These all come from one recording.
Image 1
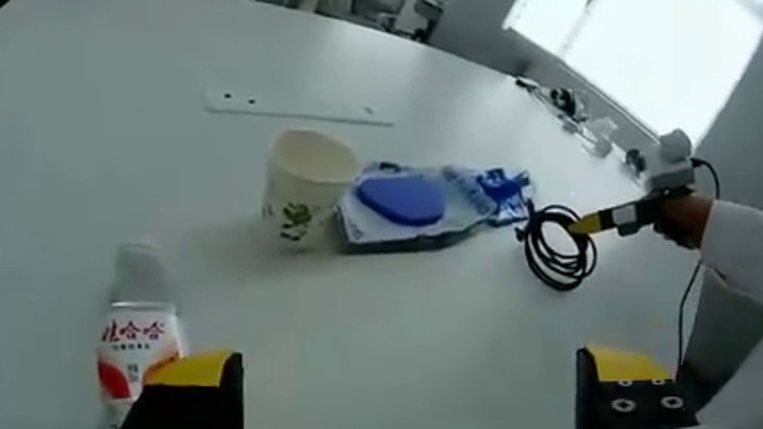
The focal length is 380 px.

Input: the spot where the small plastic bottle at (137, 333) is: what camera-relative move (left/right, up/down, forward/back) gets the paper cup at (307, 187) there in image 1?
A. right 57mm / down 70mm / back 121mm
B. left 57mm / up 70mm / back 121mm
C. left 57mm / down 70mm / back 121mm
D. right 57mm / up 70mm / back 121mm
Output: C
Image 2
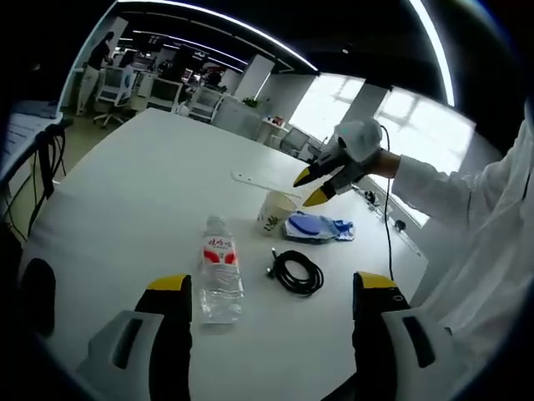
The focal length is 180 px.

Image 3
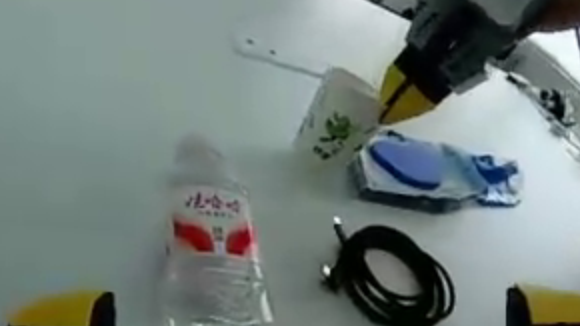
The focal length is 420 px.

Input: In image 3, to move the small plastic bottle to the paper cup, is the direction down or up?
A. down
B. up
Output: B
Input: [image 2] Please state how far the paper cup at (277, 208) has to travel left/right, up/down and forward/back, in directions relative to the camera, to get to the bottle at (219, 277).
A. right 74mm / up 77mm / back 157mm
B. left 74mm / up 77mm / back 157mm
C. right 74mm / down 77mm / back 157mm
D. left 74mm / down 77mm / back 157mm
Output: D
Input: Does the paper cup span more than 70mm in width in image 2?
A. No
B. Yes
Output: A
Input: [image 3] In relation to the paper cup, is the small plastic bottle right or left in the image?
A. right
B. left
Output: B
